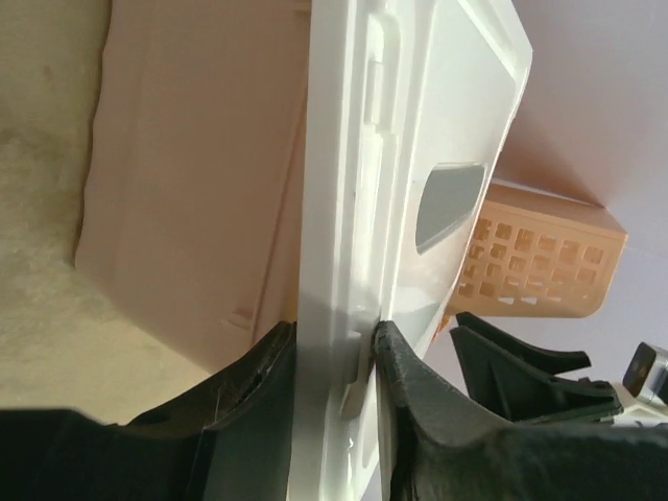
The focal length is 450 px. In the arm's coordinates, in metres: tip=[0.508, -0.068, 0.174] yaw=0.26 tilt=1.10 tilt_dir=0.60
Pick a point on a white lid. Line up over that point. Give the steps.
White lid: pixel (390, 44)
Spot straight below the gripper: (231, 291)
Error right in the picture ≈ 0.012 m
Error up in the picture ≈ 0.086 m
Picture right, in the arm's axes = (cos(yaw), sin(yaw)) = (cos(0.26), sin(0.26)) = (0.966, 0.257)
Picture up, in the arm's axes = (-sin(yaw), cos(yaw)) = (-0.257, 0.966)
Move = error right · picture right + error up · picture up = 0.012 · (0.966, 0.257) + 0.086 · (-0.257, 0.966) = (-0.011, 0.086) m
Target = tip + move = (0.508, -0.068) + (-0.011, 0.086) = (0.497, 0.018) m
Length of the move = √((-0.011)² + 0.086²) = 0.087 m
Lined up before the move (within 0.02 m)? 0.087 ≥ 0.02, so no
